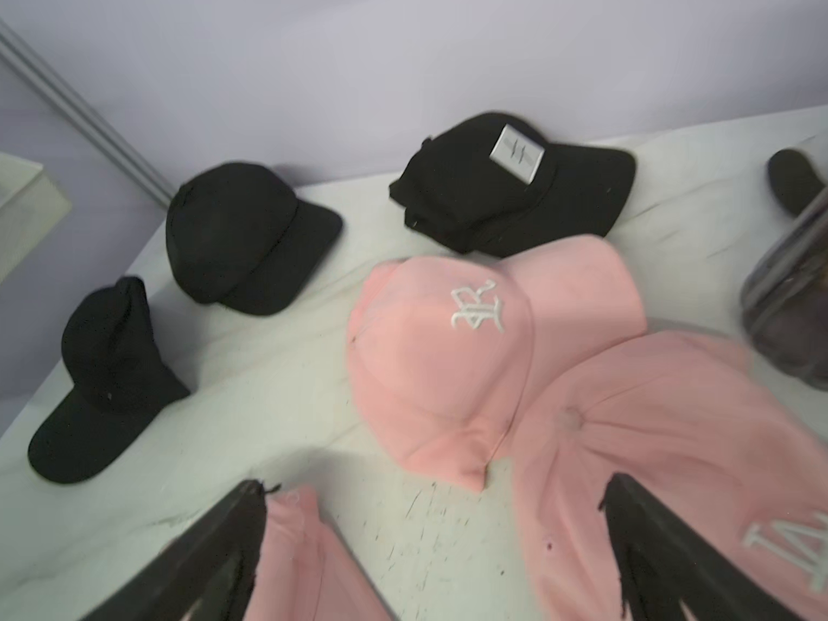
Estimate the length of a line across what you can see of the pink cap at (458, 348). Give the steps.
Physical size ~ 22.9 cm
Edges: (374, 431), (573, 237)
Apparent size = sqrt((573 - 374)**2 + (431 - 237)**2) = 278 px
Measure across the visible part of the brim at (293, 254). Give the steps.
Physical size ~ 17.0 cm
Edges: (246, 313), (330, 210)
Apparent size = sqrt((330 - 246)**2 + (313 - 210)**2) = 133 px
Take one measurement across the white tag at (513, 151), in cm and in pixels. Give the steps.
Physical size ~ 5.0 cm
Edges: (497, 141), (538, 168)
Apparent size = sqrt((538 - 497)**2 + (168 - 141)**2) = 49 px
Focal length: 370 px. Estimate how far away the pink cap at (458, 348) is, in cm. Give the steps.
Depth = focal length * physical size / apparent size = 370 * 22.9 / 278 = 30.5 cm
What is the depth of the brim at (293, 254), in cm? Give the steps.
Depth = focal length * physical size / apparent size = 370 * 17.0 / 133 = 47.3 cm
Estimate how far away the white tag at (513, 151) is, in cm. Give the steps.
Depth = focal length * physical size / apparent size = 370 * 5.0 / 49 = 37.8 cm
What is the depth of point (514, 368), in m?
0.285
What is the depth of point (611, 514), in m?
0.093
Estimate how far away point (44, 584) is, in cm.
34.9
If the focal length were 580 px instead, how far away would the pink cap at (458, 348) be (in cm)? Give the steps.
Depth = focal length * physical size / apparent size = 580 * 22.9 / 278 = 47.8 cm
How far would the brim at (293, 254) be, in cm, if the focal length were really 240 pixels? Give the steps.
Depth = focal length * physical size / apparent size = 240 * 17.0 / 133 = 30.7 cm
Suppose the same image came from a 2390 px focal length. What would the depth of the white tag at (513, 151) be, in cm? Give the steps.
Depth = focal length * physical size / apparent size = 2390 * 5.0 / 49 = 243.9 cm
